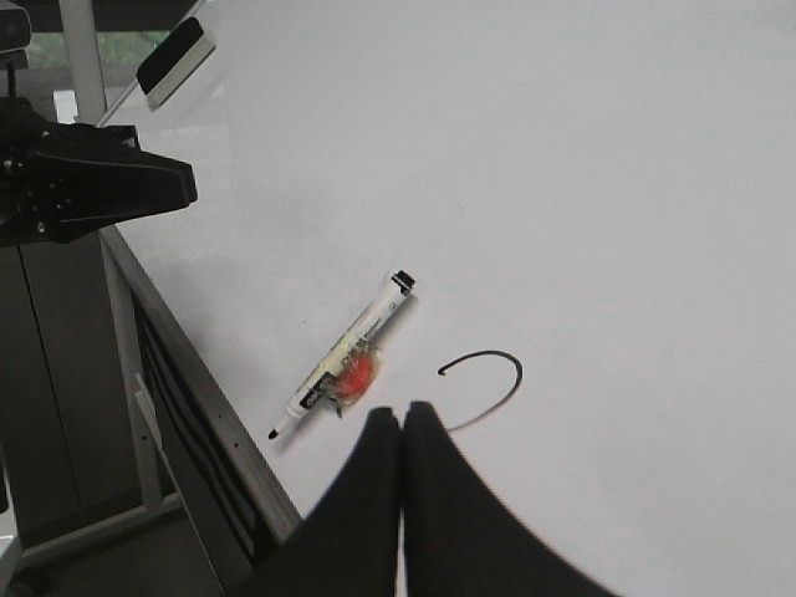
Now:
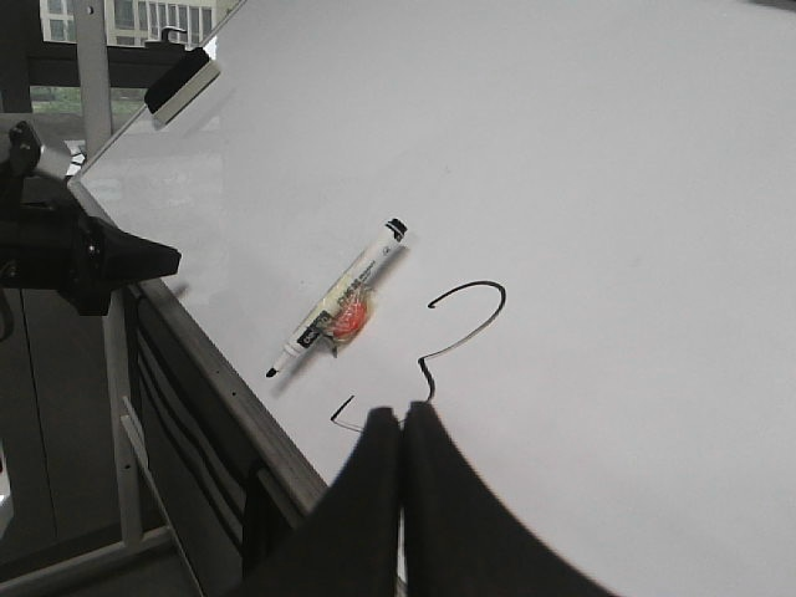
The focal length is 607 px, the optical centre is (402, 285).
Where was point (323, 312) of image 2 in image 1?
[326, 373]
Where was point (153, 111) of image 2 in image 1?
[146, 91]
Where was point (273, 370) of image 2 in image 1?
[274, 431]
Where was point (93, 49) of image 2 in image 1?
[79, 23]
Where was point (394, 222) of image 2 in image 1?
[401, 275]
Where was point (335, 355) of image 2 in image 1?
[339, 415]
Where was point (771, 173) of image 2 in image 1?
out of view
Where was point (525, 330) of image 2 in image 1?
[542, 419]
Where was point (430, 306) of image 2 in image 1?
[441, 372]
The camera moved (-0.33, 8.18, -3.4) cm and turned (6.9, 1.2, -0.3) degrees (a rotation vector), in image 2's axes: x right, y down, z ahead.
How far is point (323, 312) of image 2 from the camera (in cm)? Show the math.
Match in image 1: (326, 373)
Lens distortion: small
With the camera's turn undone = (326, 373) rotated by (-6.9, -1.2, 0.3) degrees = (310, 449)
Disparity in y = 449 - 312 = 137 px
Pixels from centre = 449 - 285 = 164 px
Depth = (focal length * move down - pixels from centre * move ahead) / disparity = (607 * 8.18 - 164 * (-3.4)) / 137 = (4965.26 - (-557.6)) / 137 = 5522.86 / 137 = 40.3 cm
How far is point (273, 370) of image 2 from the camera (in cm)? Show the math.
Match in image 1: (274, 431)
Lens distortion: small
With the camera's turn undone = (274, 431) rotated by (-6.9, -1.2, 0.3) degrees = (255, 511)
Disparity in y = 511 - 370 = 141 px
Pixels from centre = 511 - 285 = 226 px
Depth = (focal length * move down - pixels from centre * move ahead) / disparity = (607 * 8.18 - 226 * (-3.4)) / 141 = (4965.26 - (-768.4)) / 141 = 5733.66 / 141 = 40.7 cm
